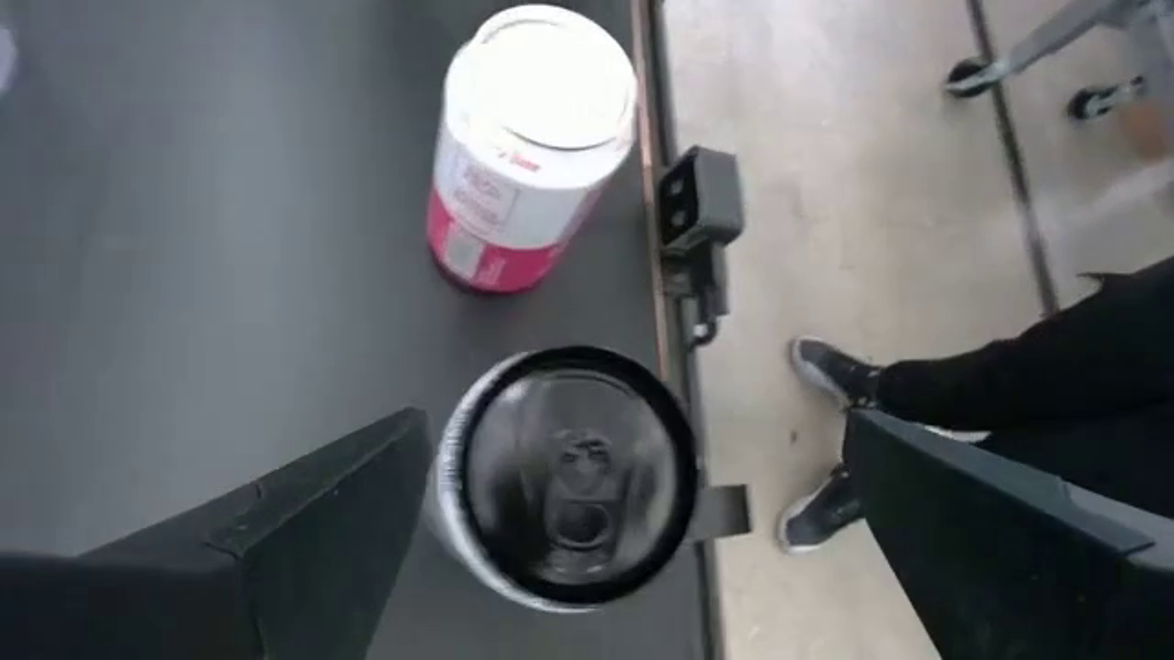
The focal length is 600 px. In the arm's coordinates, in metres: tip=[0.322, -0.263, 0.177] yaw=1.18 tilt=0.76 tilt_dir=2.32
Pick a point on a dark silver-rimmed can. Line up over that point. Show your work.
Dark silver-rimmed can: pixel (565, 473)
Spot straight below the gripper: (624, 447)
Offset right in the image ≈ -0.012 m
Offset up in the image ≈ -0.006 m
Image right, in the arm's axes = (cos(yaw), sin(yaw)) = (cos(1.18), sin(1.18)) = (0.381, 0.925)
Image up, in the arm's axes = (-sin(yaw), cos(yaw)) = (-0.925, 0.381)
Move = offset right · image right + offset up · image up = -0.012 · (0.381, 0.925) + (-0.006) · (-0.925, 0.381) = (0.001, -0.013) m
Goal = tip + move = (0.322, -0.263) + (0.001, -0.013) = (0.323, -0.276) m
Distance to move = √(0.001² + (-0.013)²) = 0.013 m
Lined up already (within 0.02 m)? 0.013 < 0.02, so yes
